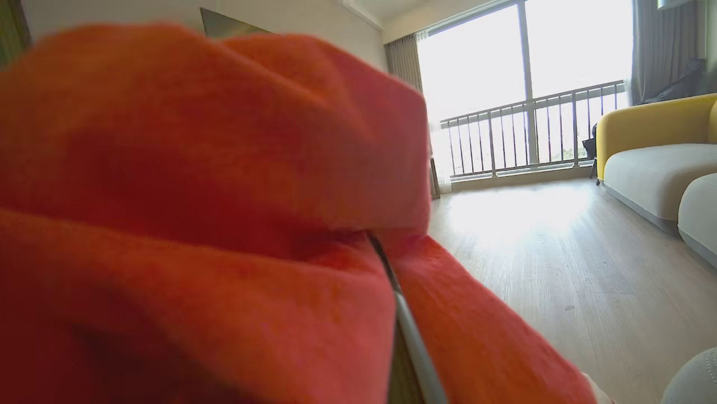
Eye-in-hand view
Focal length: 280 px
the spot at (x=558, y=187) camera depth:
2.56 meters
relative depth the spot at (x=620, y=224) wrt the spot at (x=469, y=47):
-1.70 meters
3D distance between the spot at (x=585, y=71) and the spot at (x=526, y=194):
1.44 meters
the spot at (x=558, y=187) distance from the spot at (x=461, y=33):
2.05 meters
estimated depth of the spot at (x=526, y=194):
2.55 meters
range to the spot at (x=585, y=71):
2.70 meters
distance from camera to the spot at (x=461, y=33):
3.21 meters
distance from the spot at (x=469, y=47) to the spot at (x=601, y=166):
1.95 meters
